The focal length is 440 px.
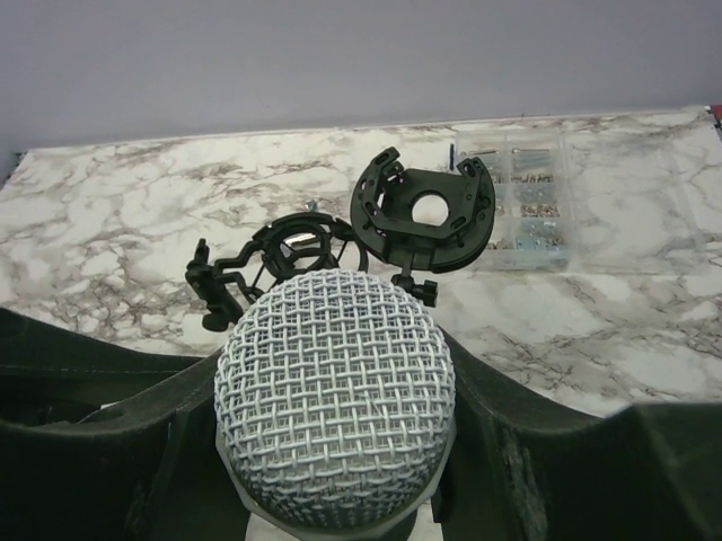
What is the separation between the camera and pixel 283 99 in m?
0.675

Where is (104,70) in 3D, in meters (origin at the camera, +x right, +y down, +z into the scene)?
(-0.390, -0.304, 0.658)

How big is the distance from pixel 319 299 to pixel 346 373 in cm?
1.7

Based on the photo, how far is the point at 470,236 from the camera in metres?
0.308

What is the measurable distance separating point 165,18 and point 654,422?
2.325 feet

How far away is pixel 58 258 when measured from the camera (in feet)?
2.108

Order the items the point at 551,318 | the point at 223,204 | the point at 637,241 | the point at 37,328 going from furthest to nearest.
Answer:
the point at 223,204 > the point at 637,241 > the point at 551,318 > the point at 37,328

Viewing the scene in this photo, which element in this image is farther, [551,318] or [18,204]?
[18,204]

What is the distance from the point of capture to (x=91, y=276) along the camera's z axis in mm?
615

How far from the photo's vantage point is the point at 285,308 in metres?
0.088

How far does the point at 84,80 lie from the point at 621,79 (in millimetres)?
786

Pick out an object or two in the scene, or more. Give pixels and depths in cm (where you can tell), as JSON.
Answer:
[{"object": "clear box", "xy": [530, 209]}, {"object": "microphone", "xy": [335, 395], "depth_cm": 7.8}]

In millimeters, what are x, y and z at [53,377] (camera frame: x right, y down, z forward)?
(-93, 31, 132)

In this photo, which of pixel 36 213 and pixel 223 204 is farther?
pixel 36 213

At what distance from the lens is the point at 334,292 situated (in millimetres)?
91

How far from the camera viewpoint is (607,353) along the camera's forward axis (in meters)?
0.452

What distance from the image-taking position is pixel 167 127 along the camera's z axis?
744 mm

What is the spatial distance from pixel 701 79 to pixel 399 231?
1.832 feet
